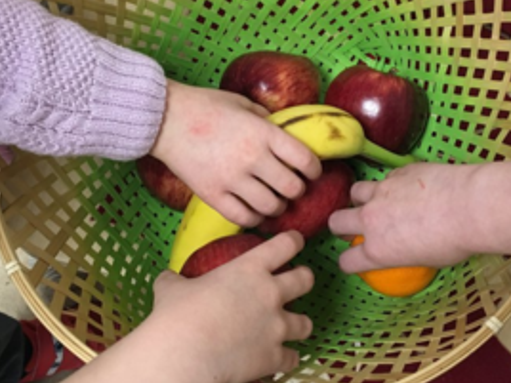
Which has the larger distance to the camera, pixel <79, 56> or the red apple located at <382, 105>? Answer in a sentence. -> Of pixel <79, 56> and the red apple located at <382, 105>, the camera is farther from the red apple located at <382, 105>.
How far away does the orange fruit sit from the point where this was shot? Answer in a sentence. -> The orange fruit appears at a camera distance of 0.704 m.
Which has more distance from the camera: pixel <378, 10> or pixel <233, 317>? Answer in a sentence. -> Of pixel <233, 317> and pixel <378, 10>, the camera is farther from pixel <378, 10>.
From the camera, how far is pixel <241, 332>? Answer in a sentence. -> Pixel <241, 332> is at a depth of 0.607 m.
